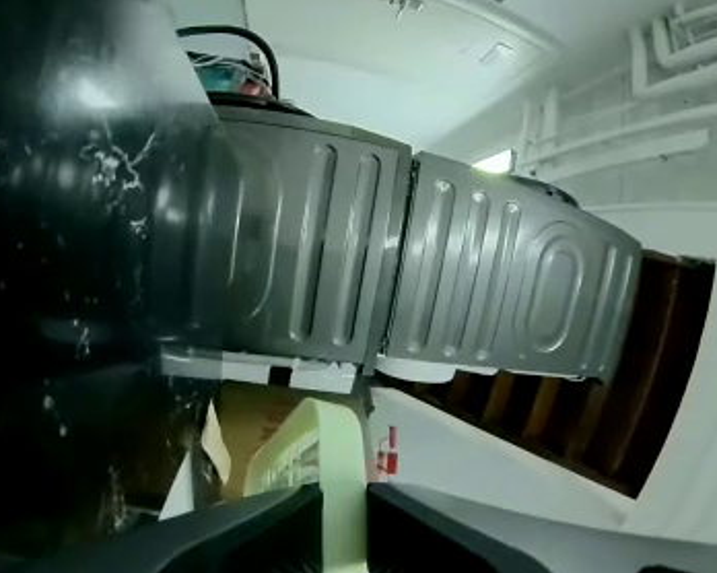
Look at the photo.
deeper object, the surface at (439, 190) vs the surface at (365, 110) - The surface at (365, 110)
closest to lens, the surface at (299, 361) or the surface at (408, 429) - The surface at (299, 361)
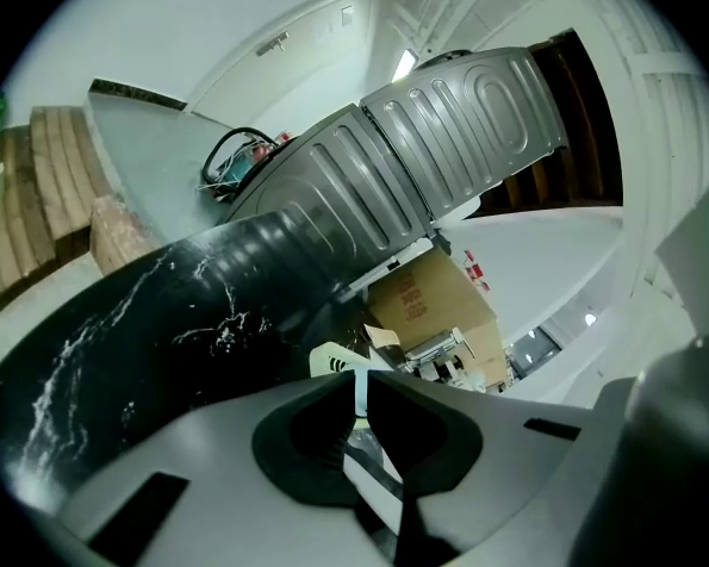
deeper object, the surface at (399, 225) vs the surface at (461, 253) - The surface at (461, 253)
closest to lens, the surface at (449, 353) or the surface at (497, 260) - The surface at (449, 353)
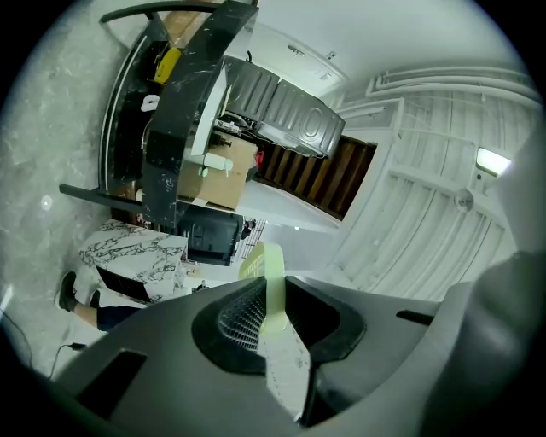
deeper object, the surface at (195, 211) vs the surface at (236, 231) - The surface at (236, 231)
closest to lens, the surface at (193, 193) or the surface at (189, 156) - The surface at (189, 156)
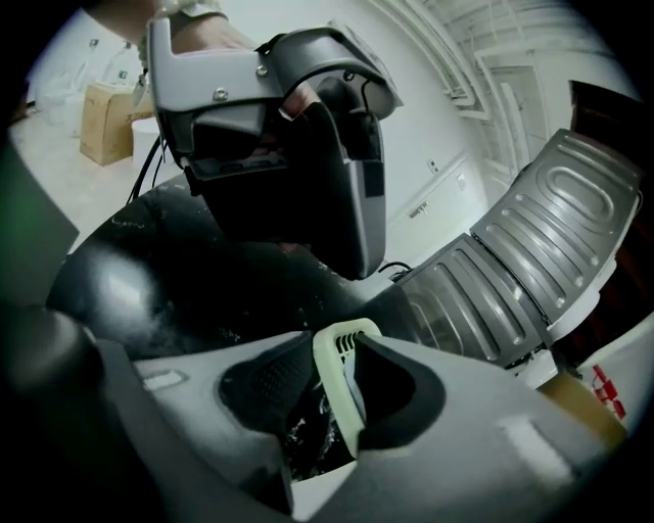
deeper object, the surface at (415, 137) vs the surface at (338, 170) - The surface at (415, 137)
closest to lens, the surface at (452, 340) or the surface at (410, 203) - The surface at (452, 340)
